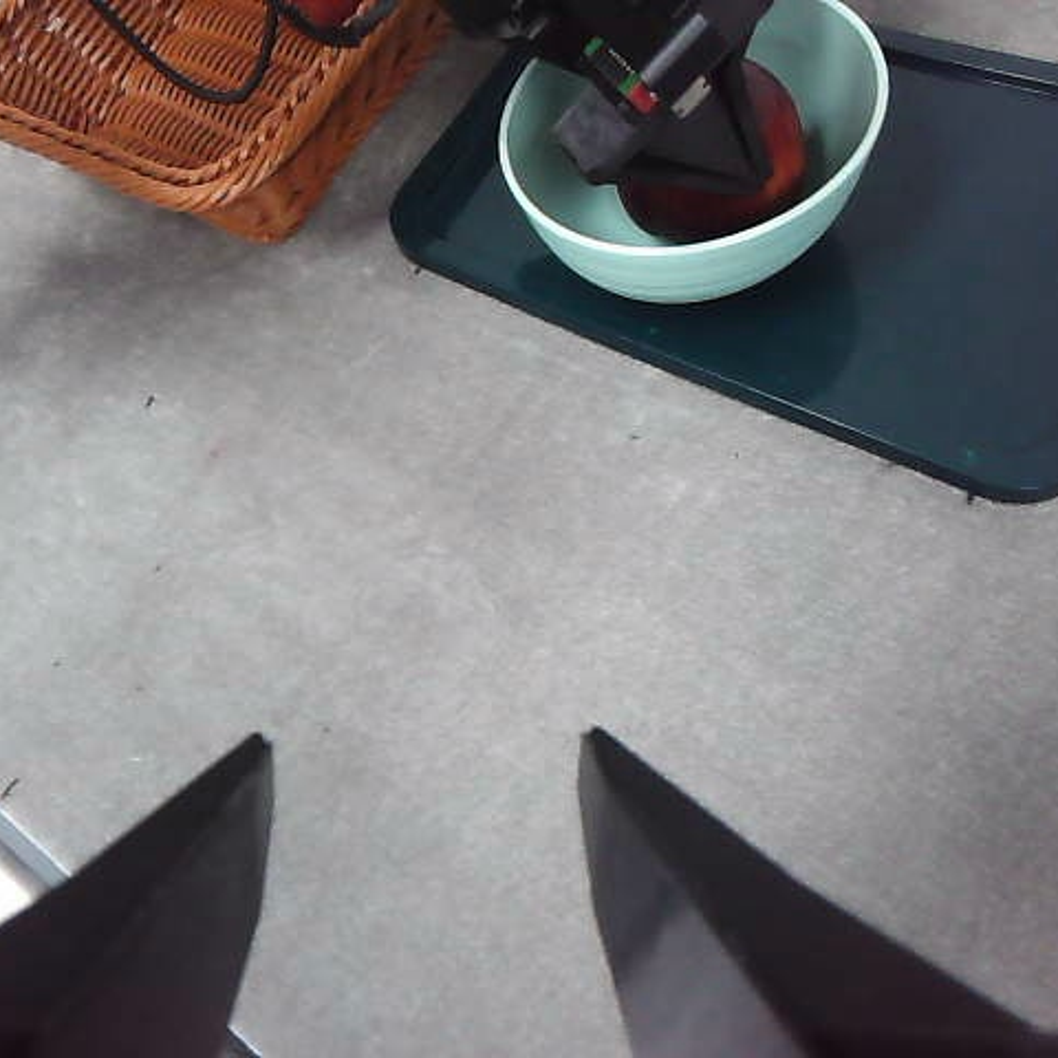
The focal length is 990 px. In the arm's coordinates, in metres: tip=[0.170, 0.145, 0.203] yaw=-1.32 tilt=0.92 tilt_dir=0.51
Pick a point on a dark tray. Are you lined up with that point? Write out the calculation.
Dark tray: at (935, 336)
Where the gripper would land if it went straight down: (629, 944)
Gap right in the picture ≈ 0.116 m
Gap up in the picture ≈ 0.177 m
Picture right, in the arm's axes = (cos(yaw), sin(yaw)) = (cos(-1.32), sin(-1.32)) = (0.248, -0.969)
Picture up, in the arm's axes = (-sin(yaw), cos(yaw)) = (0.969, 0.248)
Move = gap right * picture right + gap up * picture up = 0.116 * (0.248, -0.969) + 0.177 * (0.969, 0.248) = (0.200, -0.069) m
New position = tip + move = (0.170, 0.145) + (0.200, -0.069) = (0.370, 0.076) m
Distance to move = sqrt(0.200^2 + (-0.069)^2) = 0.212 m
Lined up (within 0.02 m)? 0.212 >= 0.02, so no
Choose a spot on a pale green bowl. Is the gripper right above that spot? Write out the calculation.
Pale green bowl: at (816, 45)
Where the gripper would land if it went straight down: (629, 944)
Gap right in the picture ≈ 0.093 m
Gap up in the picture ≈ 0.263 m
Picture right, in the arm's axes = (cos(yaw), sin(yaw)) = (cos(-1.32), sin(-1.32)) = (0.248, -0.969)
Picture up, in the arm's axes = (-sin(yaw), cos(yaw)) = (0.969, 0.248)
Move = gap right * picture right + gap up * picture up = 0.093 * (0.248, -0.969) + 0.263 * (0.969, 0.248) = (0.278, -0.025) m
New position = tip + move = (0.170, 0.145) + (0.278, -0.025) = (0.448, 0.120) m
Distance to move = sqrt(0.278^2 + (-0.025)^2) = 0.279 m
Lined up (within 0.02 m)? 0.279 >= 0.02, so no
